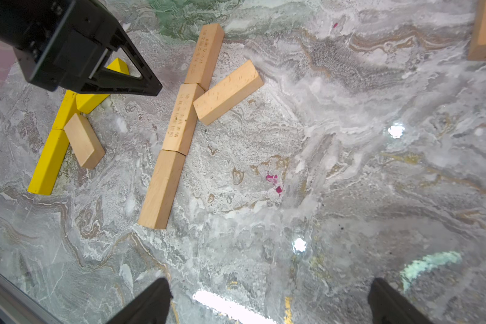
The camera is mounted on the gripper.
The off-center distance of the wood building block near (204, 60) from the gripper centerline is 7.3 cm left.
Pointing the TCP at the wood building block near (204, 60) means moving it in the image up.
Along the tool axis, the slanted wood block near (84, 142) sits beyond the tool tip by 20.0 cm.
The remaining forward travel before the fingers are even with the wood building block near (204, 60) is 19.9 cm.
